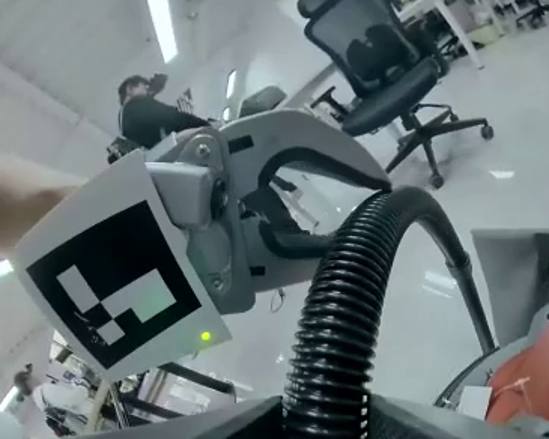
Input: Where in the image do you see the black ribbed plastic vacuum hose, and how far from the camera (in cm)?
Output: (328, 379), 6.1 centimetres
Input: Between pixel (357, 81) and pixel (530, 259), what's closest to the camera? Answer in a sentence.
Output: Comparing pixel (357, 81) and pixel (530, 259), the smaller distance from the camera belongs to pixel (530, 259).
Input: How distant is pixel (373, 128) from pixel (507, 242)? Answer in a sentence.
Output: The 3D distance between pixel (507, 242) and pixel (373, 128) comes to 91.5 centimetres.
